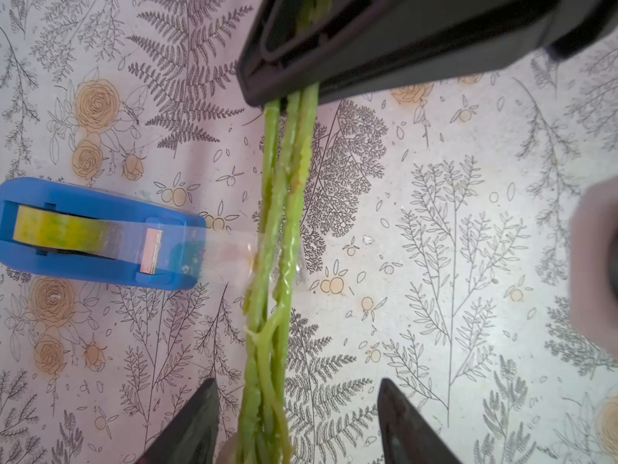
Question: Let me know whether the yellowish roll exceeds 3 centimetres in width. Answer yes or no.
Answer: no

Question: Report the depth value at the yellowish roll.
Answer: 14.0 centimetres

Question: How far back from the lens is the grey fern-printed table covering?
Answer: 17.0 centimetres

